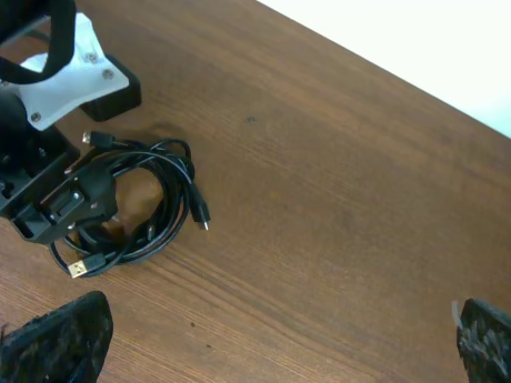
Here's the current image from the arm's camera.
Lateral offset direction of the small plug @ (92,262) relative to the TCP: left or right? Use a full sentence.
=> Horizontally, the small plug @ (92,262) is offset from the gripper to the left.
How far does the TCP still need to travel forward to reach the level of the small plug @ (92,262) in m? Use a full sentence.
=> Ignoring sideways offset, the small plug @ (92,262) is ahead of the fingertips along the gripper's axis by 0.197 meters.
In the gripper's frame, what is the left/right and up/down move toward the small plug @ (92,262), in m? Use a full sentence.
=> It's 0.181 meters to the left and 0.133 meters down in the gripper's frame.
